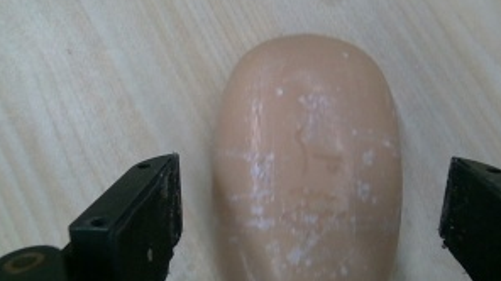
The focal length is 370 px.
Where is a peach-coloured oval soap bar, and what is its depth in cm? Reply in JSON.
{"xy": [307, 154], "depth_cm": 10.3}
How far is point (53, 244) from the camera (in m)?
0.124
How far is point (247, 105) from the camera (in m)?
0.107
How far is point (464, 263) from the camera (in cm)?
8.8
